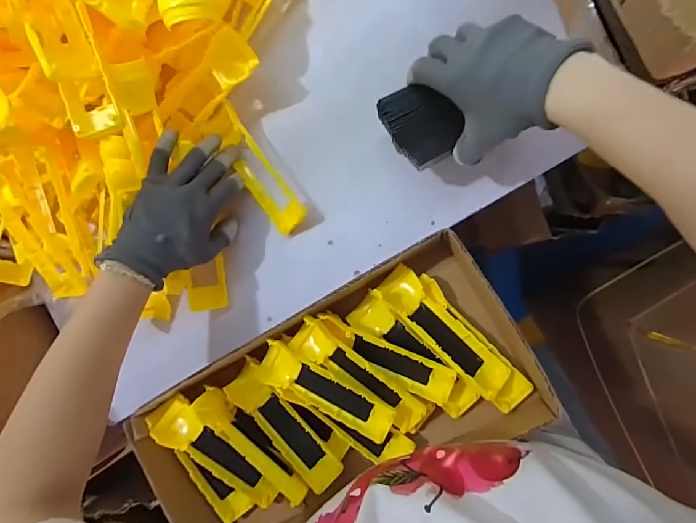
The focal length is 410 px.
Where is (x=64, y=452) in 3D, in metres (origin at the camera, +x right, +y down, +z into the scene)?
(-0.224, 0.151, 0.322)

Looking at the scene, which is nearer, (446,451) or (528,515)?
(528,515)

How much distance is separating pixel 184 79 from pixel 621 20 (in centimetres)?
41.3

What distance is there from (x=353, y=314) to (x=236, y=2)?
0.377 metres

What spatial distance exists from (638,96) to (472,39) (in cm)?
13.7

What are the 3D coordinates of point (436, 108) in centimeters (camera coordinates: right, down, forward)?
(8.3, -14.4, 38.3)

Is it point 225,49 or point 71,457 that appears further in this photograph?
point 225,49

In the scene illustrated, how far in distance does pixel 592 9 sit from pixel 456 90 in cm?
14.5

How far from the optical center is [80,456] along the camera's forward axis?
329mm

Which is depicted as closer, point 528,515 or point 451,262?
point 528,515

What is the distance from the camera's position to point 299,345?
470 millimetres

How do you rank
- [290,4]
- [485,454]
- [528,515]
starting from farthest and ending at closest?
[290,4]
[485,454]
[528,515]

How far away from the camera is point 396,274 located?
457 millimetres

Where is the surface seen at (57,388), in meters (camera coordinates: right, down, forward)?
(-0.236, 0.103, 0.330)

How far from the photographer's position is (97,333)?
13.86 inches

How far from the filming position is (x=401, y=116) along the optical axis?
1.277 ft

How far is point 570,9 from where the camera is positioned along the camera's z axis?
0.384 meters

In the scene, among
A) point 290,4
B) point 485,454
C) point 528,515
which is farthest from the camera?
point 290,4

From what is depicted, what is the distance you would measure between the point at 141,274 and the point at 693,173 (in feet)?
1.409

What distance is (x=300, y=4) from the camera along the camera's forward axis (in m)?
0.459

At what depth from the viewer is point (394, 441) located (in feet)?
1.488

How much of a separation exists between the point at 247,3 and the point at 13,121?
10.70 inches

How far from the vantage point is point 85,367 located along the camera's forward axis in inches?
13.54
